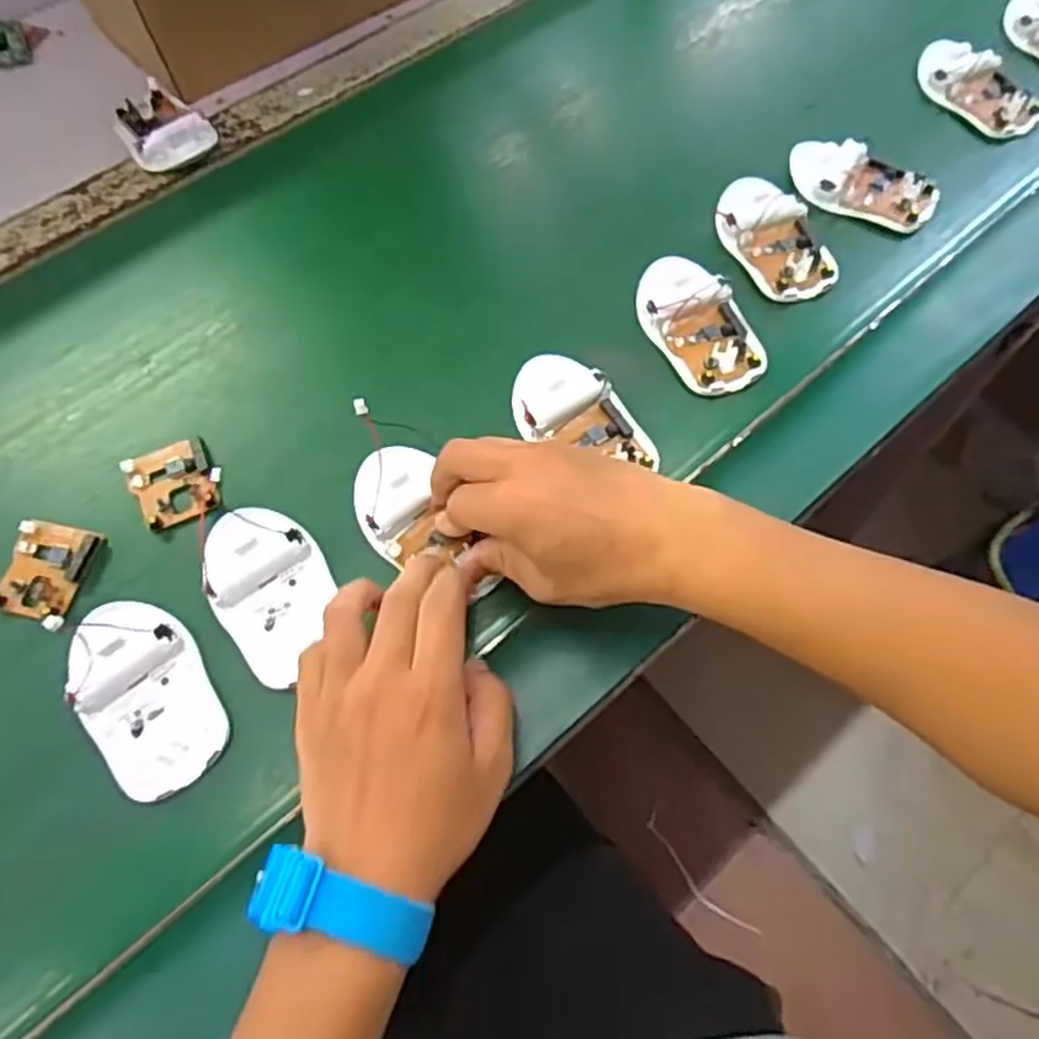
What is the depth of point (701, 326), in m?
0.470
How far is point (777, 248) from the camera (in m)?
0.503
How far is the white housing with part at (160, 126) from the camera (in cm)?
59.9
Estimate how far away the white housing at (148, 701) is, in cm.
38.3
